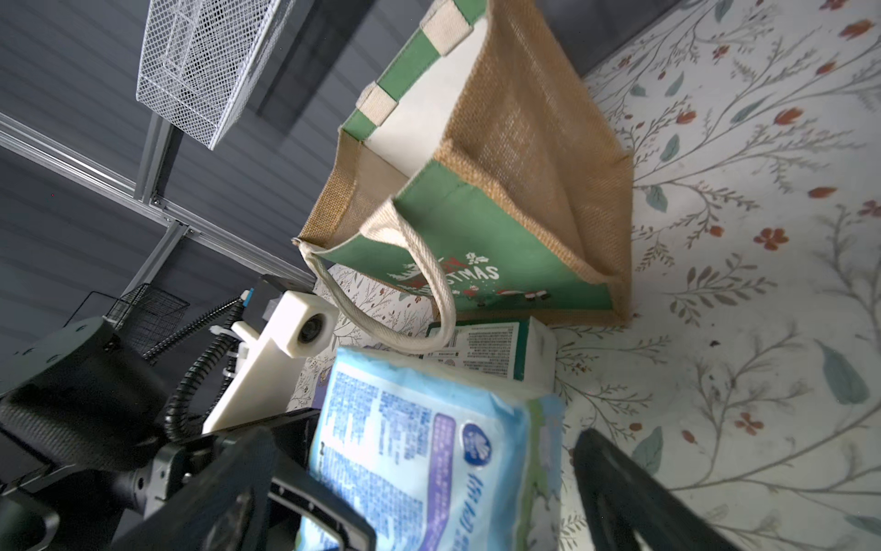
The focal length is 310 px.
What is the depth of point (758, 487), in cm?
18.2
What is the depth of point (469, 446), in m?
0.106
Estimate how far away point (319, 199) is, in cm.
33.1
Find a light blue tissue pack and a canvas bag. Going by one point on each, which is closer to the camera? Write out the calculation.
Light blue tissue pack: pixel (438, 442), depth ≈ 11.2 cm
Canvas bag: pixel (475, 198), depth ≈ 18.1 cm
Depths: 11.2 < 18.1
Answer: light blue tissue pack
